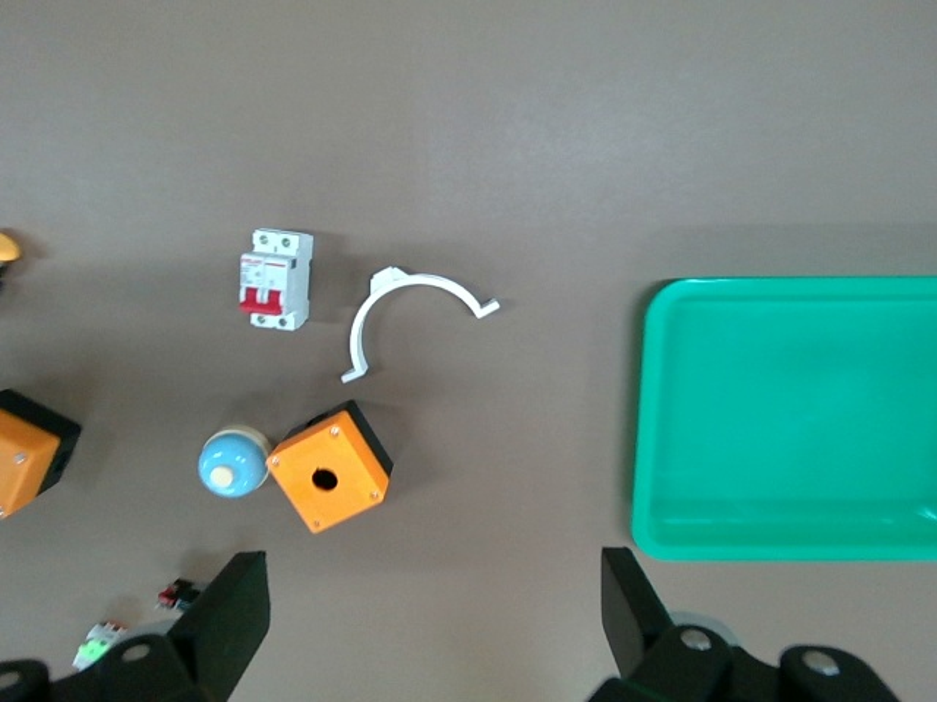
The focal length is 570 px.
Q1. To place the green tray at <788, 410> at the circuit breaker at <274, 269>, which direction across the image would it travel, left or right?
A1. left

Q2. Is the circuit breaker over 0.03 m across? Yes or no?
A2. yes

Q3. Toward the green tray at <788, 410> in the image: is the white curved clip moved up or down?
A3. down

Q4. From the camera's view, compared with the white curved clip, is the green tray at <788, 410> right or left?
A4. right

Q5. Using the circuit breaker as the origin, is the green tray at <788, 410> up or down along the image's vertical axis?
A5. down

